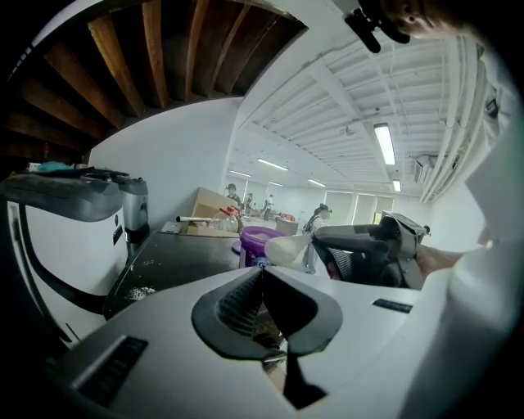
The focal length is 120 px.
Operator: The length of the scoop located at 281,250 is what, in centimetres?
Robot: The estimate for the length of the scoop located at 281,250 is 5.6 centimetres.
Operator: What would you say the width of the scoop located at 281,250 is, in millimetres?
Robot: To fit around the scoop located at 281,250, the fingers should spread 37 millimetres.
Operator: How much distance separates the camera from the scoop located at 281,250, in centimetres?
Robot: The scoop located at 281,250 lies at roughly 16.9 centimetres from the camera.
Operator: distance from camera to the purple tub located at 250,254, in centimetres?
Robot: The purple tub located at 250,254 sits 35.7 centimetres from the camera.
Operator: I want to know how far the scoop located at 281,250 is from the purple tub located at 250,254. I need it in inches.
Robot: Measured in 3D, the distance from the scoop located at 281,250 to the purple tub located at 250,254 is 8.4 inches.
